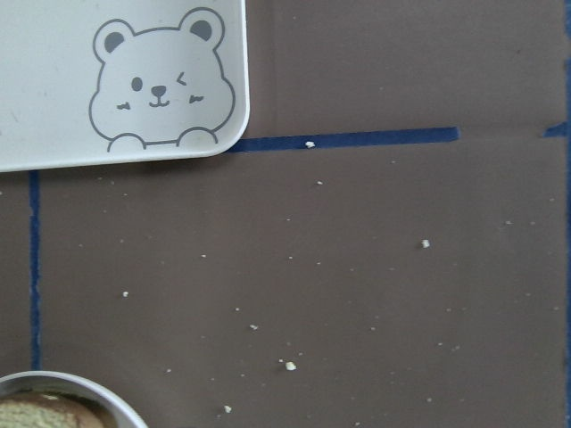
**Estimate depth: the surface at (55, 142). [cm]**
Roughly 32.3 cm.

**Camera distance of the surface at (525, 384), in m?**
Roughly 0.274 m.

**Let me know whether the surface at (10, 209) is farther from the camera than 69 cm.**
No.

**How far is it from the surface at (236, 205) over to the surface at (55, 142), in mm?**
Roughly 154 mm.

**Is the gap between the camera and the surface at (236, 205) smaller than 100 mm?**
No.

